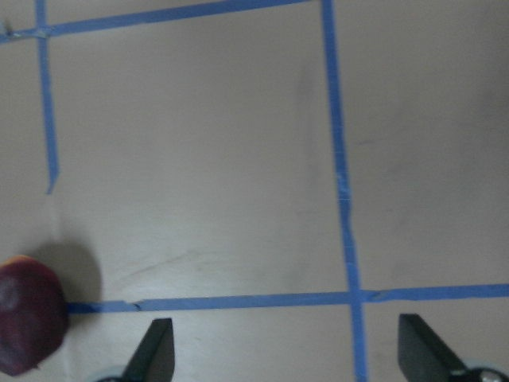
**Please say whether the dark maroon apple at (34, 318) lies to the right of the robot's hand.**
No.

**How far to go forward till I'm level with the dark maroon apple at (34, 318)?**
About 116 mm.

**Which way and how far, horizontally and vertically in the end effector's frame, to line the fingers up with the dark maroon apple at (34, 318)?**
182 mm left, then 53 mm down.

